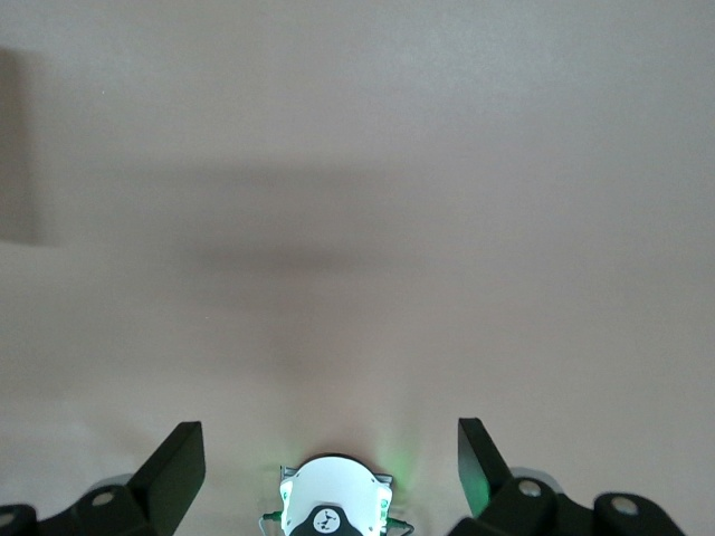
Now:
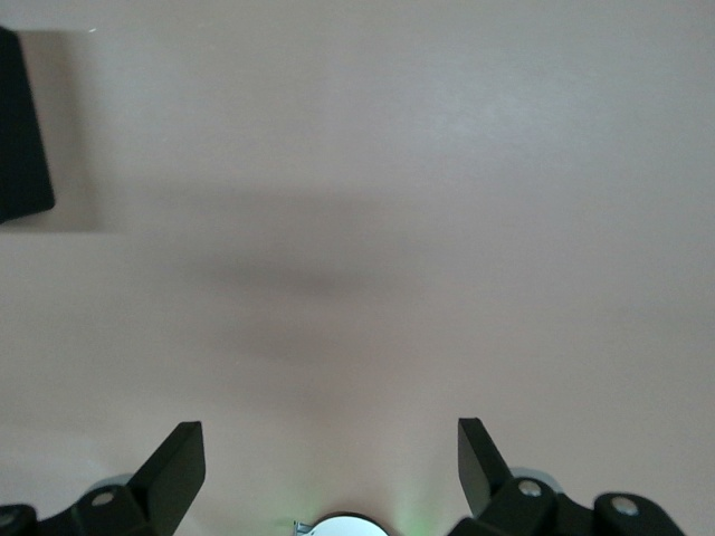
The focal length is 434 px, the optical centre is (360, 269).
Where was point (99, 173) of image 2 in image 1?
[41, 135]
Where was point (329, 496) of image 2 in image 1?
[311, 439]
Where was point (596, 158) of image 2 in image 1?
[545, 78]
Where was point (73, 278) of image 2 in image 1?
[31, 247]
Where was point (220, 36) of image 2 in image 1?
out of view
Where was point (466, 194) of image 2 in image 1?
[417, 128]
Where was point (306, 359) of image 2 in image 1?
[274, 308]
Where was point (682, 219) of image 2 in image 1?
[634, 136]
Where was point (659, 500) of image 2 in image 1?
[625, 416]
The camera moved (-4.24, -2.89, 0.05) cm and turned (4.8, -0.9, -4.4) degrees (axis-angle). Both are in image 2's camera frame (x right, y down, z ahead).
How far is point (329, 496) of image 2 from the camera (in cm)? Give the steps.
Same point in image 1: (311, 439)
Lens distortion: small
With the camera's turn undone = (311, 439) rotated by (-4.8, 0.9, 4.4) degrees = (301, 478)
Parallax in x = 301 - 329 = -28 px
Pixels from centre = 301 - 360 = -59 px
Depth = (focal length * move right - pixels from centre * move ahead) / parallax = (434 * (-4.24) - (-59) * 0.05) / (-28) = (-1840.16 - (-2.95)) / (-28) = -1837.21 / (-28) = 65.6 cm
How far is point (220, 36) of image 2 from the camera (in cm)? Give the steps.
Same point in image 1: out of view, so can't triangulate
Estimated depth ~ 51.1 cm
